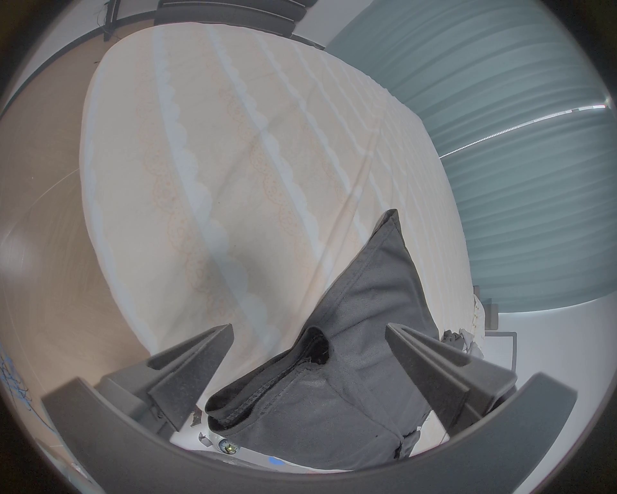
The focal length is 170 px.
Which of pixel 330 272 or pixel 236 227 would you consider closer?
pixel 236 227

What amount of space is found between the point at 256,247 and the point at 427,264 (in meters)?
0.35

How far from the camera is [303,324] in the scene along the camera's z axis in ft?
0.42

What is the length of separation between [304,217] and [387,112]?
1.581 feet

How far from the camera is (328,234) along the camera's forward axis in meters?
0.16

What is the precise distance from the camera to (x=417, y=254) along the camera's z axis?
28.0 centimetres

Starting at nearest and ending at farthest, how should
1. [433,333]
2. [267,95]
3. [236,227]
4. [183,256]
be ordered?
[183,256], [236,227], [267,95], [433,333]

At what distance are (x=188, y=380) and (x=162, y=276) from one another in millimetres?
65

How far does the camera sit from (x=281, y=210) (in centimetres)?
13.4

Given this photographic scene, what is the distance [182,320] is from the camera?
0.09m

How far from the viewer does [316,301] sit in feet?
0.46

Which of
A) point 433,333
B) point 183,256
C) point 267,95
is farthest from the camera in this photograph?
point 433,333

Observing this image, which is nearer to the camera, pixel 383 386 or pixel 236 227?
pixel 236 227

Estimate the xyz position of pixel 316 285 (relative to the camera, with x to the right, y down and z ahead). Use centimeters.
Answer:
(0.8, 3.4, 14.2)

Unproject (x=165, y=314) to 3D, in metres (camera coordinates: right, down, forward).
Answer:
(-0.089, 0.043, 0.080)

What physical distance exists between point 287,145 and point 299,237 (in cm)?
9.3

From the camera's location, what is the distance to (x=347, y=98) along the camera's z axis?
246 mm

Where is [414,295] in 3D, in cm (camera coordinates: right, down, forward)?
(16.2, 7.4, 22.2)

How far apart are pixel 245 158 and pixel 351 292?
0.15 metres

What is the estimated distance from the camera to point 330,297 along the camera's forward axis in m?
0.14

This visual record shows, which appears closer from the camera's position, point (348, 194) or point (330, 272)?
point (330, 272)

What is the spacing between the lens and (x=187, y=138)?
9.6cm

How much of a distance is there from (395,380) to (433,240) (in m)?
0.33
